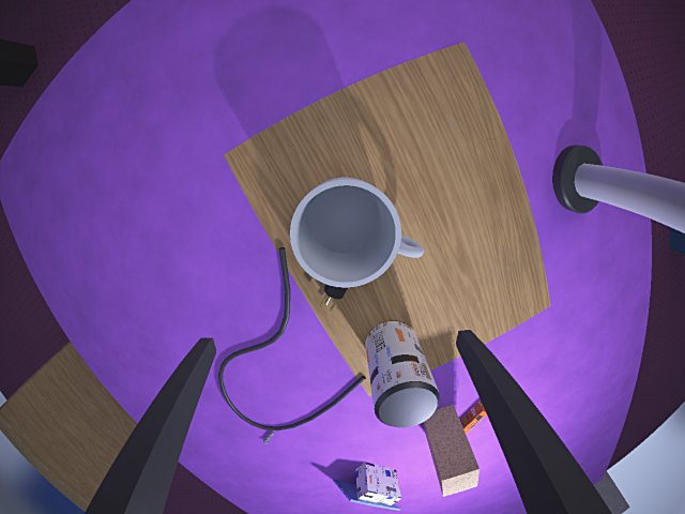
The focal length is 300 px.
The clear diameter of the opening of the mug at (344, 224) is 84 millimeters.
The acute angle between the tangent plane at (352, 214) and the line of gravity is 90°.
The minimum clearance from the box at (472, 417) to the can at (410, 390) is 177 millimeters.
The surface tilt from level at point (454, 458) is 90°.
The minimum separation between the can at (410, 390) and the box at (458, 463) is 127 millimeters.
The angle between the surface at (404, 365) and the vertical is 0°.
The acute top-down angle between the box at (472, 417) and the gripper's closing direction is 58°.
